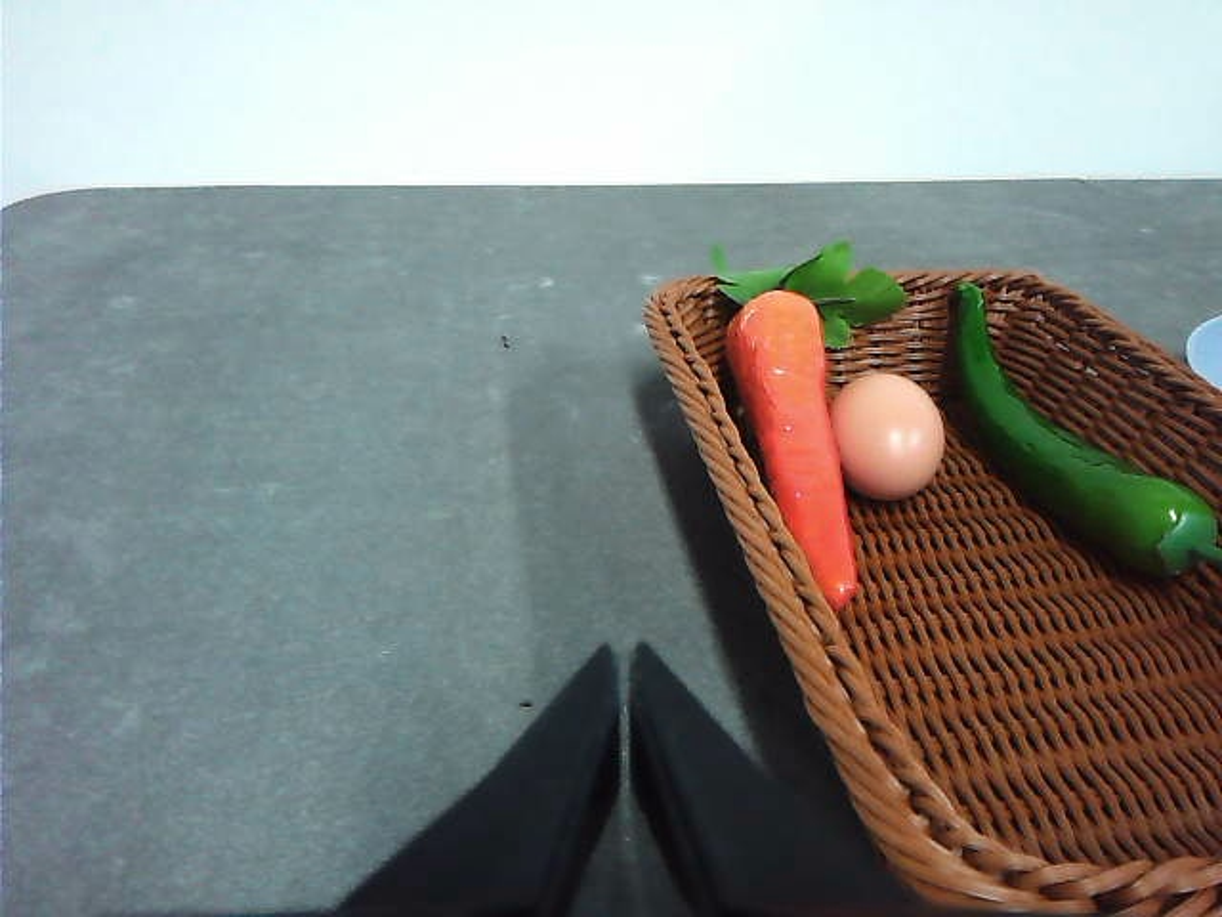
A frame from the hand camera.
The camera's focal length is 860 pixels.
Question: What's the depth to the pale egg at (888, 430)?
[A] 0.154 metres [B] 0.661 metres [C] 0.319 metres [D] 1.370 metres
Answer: C

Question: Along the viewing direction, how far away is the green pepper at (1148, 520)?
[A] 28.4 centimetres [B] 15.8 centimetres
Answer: A

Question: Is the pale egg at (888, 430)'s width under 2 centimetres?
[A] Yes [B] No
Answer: B

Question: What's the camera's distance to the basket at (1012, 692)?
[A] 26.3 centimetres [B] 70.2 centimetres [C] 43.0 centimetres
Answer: A

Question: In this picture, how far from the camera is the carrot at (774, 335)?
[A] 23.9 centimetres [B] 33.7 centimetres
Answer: B

